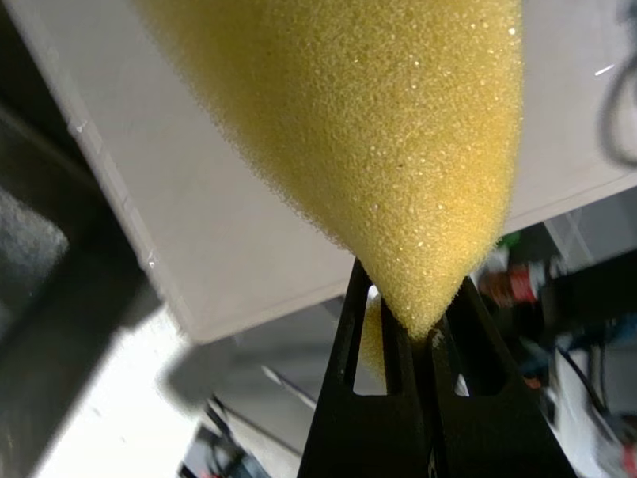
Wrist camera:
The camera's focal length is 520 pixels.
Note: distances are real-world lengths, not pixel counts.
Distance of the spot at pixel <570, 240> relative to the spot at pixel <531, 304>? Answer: 26.3 in
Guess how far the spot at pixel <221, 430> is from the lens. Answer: 44.9 in
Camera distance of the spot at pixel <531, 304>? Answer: 24.6 in
